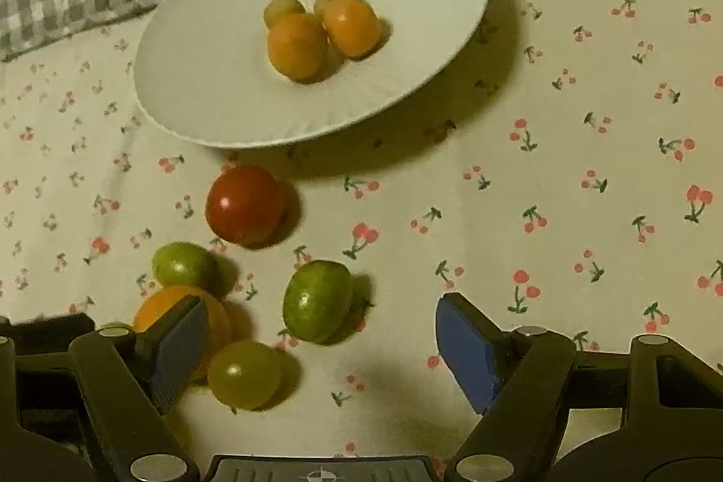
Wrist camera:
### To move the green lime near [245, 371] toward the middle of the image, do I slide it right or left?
right

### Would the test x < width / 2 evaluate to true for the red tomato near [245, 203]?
yes

